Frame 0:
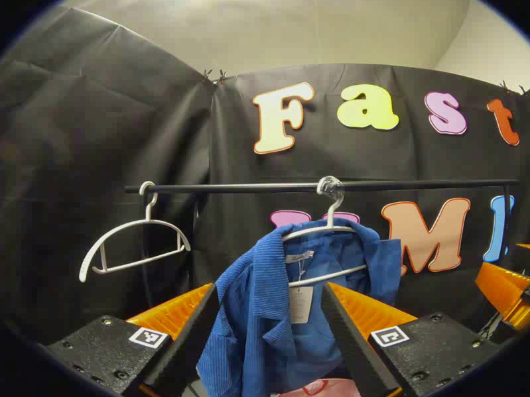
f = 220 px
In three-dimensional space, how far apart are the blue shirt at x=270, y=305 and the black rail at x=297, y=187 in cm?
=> 20.6 cm.
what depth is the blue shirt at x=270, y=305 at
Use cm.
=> 23.2 cm.
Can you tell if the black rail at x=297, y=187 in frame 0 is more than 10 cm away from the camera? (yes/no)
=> Yes.
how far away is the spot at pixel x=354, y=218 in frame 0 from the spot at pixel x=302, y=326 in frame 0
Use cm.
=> 42.1 cm.
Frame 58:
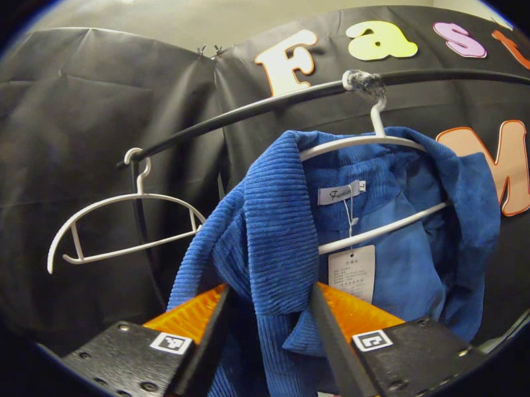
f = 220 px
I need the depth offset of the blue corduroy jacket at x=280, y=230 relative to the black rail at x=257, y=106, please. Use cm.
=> -10.1 cm.
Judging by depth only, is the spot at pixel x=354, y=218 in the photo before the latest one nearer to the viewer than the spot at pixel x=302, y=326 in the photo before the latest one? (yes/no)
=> No.
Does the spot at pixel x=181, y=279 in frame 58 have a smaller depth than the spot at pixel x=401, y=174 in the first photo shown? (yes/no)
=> Yes.
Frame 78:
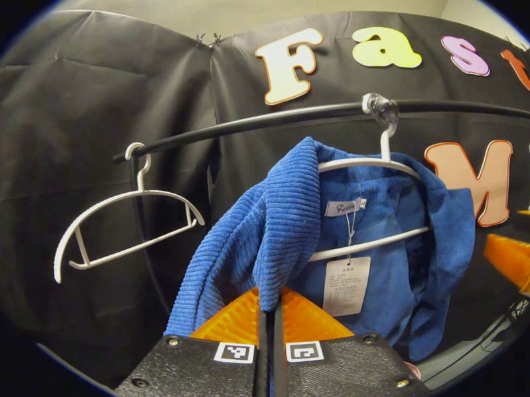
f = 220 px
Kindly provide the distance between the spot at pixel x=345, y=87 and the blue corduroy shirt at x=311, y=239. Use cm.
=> 59.5 cm.
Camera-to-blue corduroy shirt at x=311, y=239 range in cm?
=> 13.6 cm.
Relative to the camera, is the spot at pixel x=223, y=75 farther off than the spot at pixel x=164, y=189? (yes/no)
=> Yes.
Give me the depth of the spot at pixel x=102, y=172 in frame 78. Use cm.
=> 41.5 cm.
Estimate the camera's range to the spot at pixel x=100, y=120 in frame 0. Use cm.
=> 44.2 cm.
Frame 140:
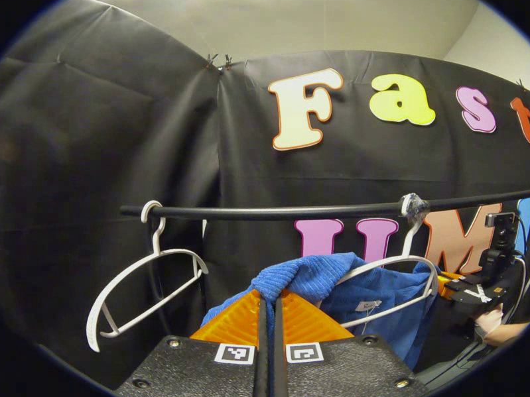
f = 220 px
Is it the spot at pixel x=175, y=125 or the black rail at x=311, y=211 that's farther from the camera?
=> The spot at pixel x=175, y=125.
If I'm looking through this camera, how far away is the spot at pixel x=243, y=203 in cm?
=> 72.6 cm.
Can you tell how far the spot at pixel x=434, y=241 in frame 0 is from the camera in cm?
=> 51.0 cm.
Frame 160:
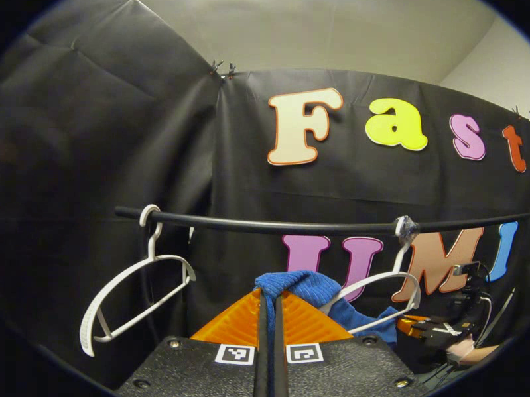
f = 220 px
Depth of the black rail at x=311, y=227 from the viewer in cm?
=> 25.4 cm.
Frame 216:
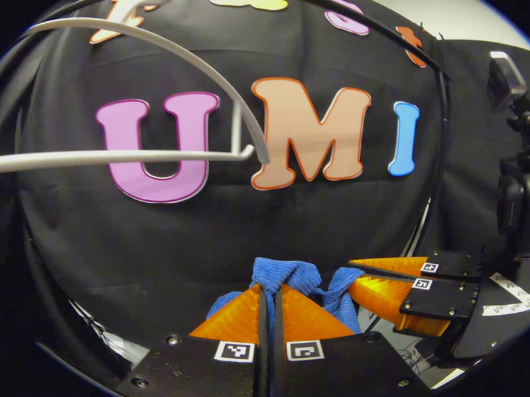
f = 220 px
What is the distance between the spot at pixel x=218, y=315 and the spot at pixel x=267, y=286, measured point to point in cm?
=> 4.4 cm.
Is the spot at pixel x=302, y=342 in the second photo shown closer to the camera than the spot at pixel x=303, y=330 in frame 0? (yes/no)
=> Yes.
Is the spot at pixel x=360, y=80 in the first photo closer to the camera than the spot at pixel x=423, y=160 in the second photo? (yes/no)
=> No.
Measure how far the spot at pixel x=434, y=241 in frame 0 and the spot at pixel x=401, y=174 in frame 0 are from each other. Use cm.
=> 28.1 cm.
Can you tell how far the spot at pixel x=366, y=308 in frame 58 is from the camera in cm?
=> 8.5 cm.
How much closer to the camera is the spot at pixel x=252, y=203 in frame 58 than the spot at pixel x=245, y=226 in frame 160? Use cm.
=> 14.3 cm.
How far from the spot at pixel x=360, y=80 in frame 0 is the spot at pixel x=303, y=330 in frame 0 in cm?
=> 94.4 cm.
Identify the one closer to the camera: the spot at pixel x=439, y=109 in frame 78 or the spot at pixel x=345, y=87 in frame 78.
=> The spot at pixel x=439, y=109 in frame 78.
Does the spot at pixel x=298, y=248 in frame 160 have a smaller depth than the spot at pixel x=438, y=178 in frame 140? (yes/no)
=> No.
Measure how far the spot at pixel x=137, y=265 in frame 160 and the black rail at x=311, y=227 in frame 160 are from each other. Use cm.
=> 24.0 cm.
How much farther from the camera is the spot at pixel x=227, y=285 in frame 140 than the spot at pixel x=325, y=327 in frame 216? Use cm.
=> 67.0 cm.
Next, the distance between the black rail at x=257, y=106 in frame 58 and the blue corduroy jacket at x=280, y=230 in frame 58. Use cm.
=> 17.1 cm.
